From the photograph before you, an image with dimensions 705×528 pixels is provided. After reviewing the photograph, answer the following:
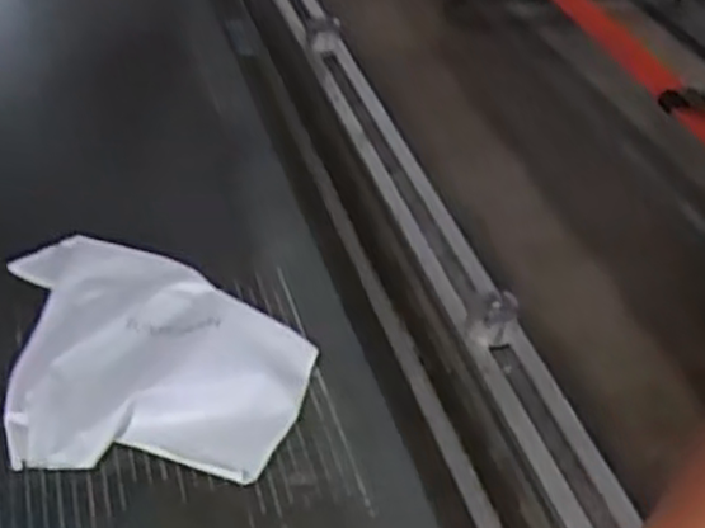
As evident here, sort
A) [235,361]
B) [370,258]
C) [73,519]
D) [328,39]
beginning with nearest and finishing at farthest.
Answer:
[73,519]
[235,361]
[370,258]
[328,39]

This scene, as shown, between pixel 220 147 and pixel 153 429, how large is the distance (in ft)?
1.555

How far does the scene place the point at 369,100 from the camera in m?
0.972

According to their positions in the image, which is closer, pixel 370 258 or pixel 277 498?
pixel 277 498

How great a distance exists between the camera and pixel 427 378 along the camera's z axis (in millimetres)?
740

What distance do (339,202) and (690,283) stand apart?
114.3 centimetres

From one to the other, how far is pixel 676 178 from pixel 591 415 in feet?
1.569

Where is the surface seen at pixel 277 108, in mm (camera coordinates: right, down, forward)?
(-76, -159, 1011)

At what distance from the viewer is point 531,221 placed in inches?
68.90

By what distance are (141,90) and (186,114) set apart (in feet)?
0.211

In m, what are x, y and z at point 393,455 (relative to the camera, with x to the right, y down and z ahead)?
(0.029, 0.136, 0.707)

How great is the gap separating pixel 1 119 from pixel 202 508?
2.241 ft

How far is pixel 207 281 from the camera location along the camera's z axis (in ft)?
2.494

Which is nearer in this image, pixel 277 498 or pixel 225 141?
pixel 277 498

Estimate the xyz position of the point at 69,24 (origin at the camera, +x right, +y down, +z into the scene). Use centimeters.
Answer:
(-30.3, -25.6, 106.0)

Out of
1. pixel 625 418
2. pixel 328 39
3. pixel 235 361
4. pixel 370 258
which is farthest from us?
pixel 625 418

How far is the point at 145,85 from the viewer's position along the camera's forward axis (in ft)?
3.682

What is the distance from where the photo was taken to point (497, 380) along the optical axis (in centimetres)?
71.7

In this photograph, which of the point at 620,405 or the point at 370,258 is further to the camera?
the point at 620,405

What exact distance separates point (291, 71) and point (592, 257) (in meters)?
0.931

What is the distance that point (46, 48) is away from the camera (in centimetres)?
108.8

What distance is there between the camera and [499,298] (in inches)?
29.06

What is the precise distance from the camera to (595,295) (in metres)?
1.789
